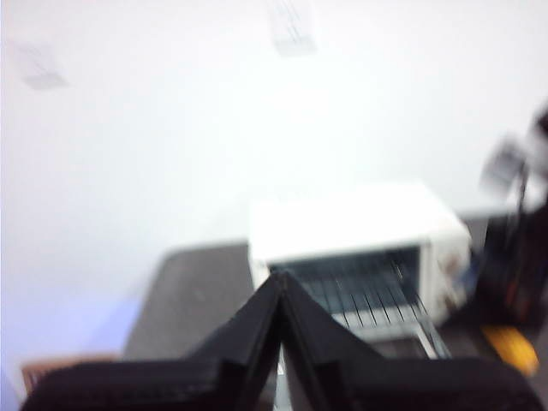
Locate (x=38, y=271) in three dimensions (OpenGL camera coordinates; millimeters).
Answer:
(-693, -190, -1123)

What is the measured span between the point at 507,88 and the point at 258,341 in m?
1.036

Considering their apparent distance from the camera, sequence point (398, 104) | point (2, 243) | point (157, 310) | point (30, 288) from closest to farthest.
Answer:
point (157, 310)
point (398, 104)
point (2, 243)
point (30, 288)

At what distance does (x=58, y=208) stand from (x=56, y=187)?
62mm

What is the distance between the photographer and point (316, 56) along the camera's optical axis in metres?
0.879

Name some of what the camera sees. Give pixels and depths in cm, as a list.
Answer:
- oven (360, 218): 69.8 cm

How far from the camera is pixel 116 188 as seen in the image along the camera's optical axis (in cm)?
101.4

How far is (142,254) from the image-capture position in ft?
3.630

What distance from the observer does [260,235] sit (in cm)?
68.8

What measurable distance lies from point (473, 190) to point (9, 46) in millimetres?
1164

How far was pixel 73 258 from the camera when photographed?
3.630ft

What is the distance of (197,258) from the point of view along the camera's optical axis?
3.380 ft

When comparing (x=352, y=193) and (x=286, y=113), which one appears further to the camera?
(x=286, y=113)

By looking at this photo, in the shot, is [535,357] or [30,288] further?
[30,288]

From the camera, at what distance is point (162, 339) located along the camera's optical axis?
0.781 metres

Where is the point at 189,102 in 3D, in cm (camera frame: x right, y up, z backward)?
(-21.5, 24.6, -92.2)

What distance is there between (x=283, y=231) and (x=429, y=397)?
64.2cm

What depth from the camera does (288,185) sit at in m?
1.024
